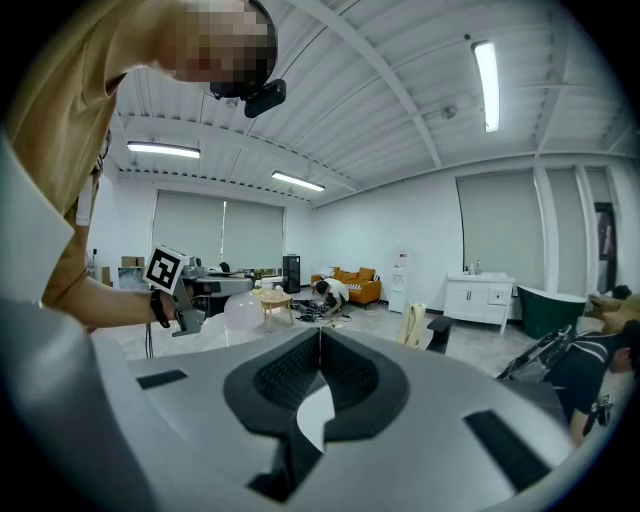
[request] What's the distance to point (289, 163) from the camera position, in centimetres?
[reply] Close to 229.1 cm.
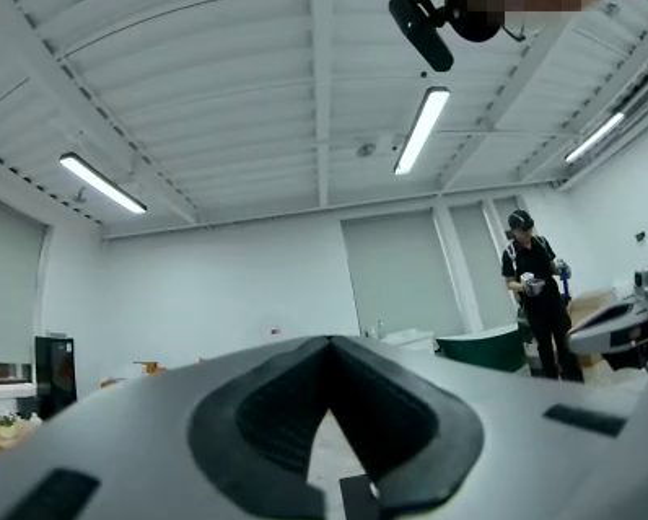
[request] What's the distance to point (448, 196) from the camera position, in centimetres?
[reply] Close to 359.7 cm.
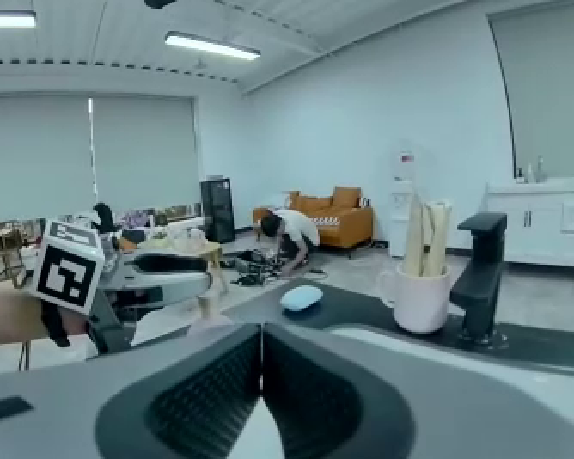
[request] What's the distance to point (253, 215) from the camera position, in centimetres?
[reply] Close to 411.3 cm.
